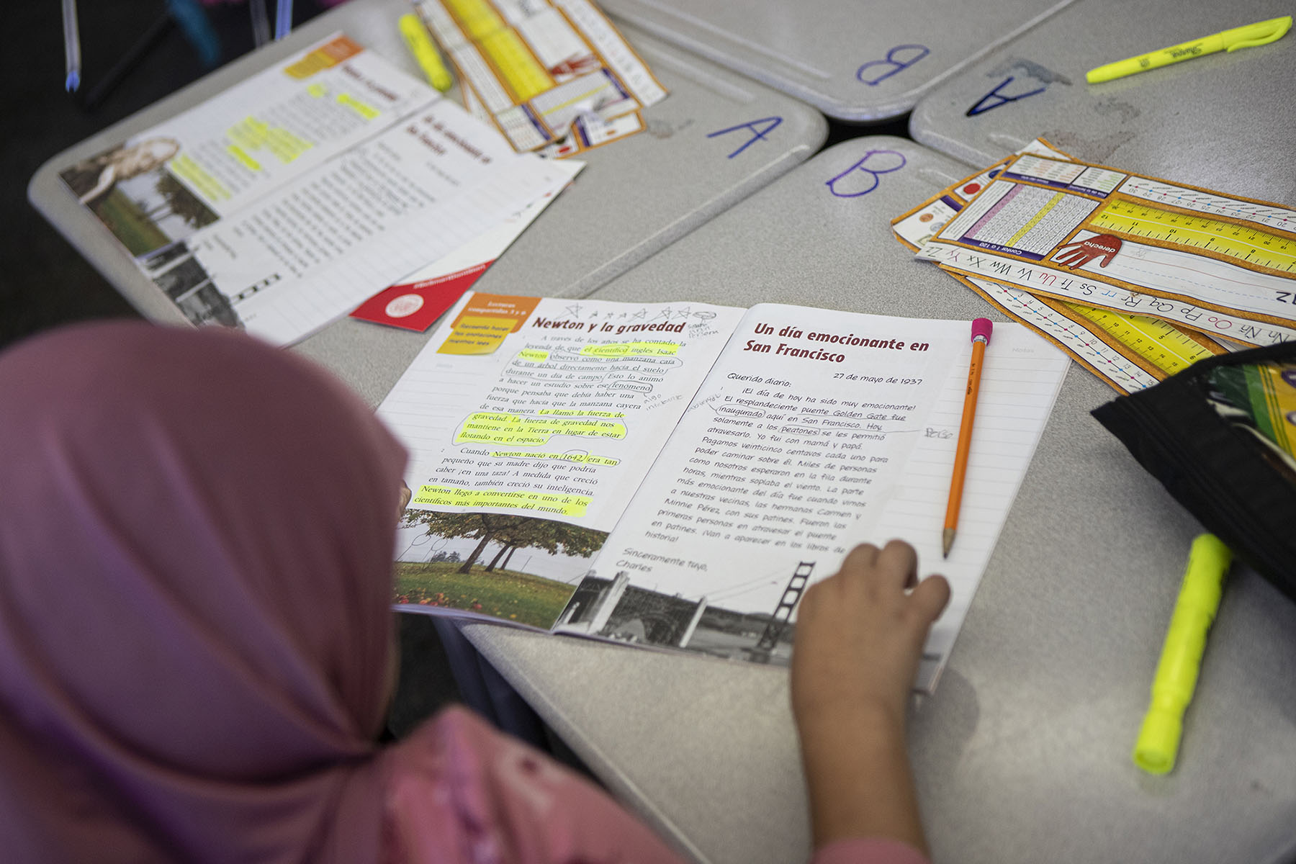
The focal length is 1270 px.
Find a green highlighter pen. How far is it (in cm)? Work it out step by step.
Position in the image: (1182, 653)
Edge pixels: (1148, 772), (1216, 536)
Apparent span = √((1216 − 1148)² + (772 − 536)²) = 246 px
True span ≈ 12.5 cm
Depth = focal length × true span / apparent span = 1270 × 12.5 / 246 = 64.5 cm
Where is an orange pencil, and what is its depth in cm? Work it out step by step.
Position in the image: (967, 426)
Edge pixels: (946, 556), (983, 317)
Apparent span = √((983 − 946)² + (556 − 317)²) = 242 px
True span ≈ 14.9 cm
Depth = focal length × true span / apparent span = 1270 × 14.9 / 242 = 78.2 cm
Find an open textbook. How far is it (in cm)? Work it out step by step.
Position in the image: (700, 464)
Edge pixels: (410, 479), (1037, 438)
Apparent span = √((1037 − 410)² + (479 − 438)²) = 628 px
True span ≈ 39.8 cm
Depth = focal length × true span / apparent span = 1270 × 39.8 / 628 = 80.5 cm
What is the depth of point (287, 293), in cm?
104.8
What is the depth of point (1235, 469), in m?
0.671
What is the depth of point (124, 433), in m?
0.528
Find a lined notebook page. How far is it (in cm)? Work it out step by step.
Position in the image: (989, 469)
Edge pixels: (919, 687), (1023, 327)
Apparent span = √((1023 − 919)² + (687 − 327)²) = 375 px
True span ≈ 22.4 cm
Depth = focal length × true span / apparent span = 1270 × 22.4 / 375 = 75.9 cm
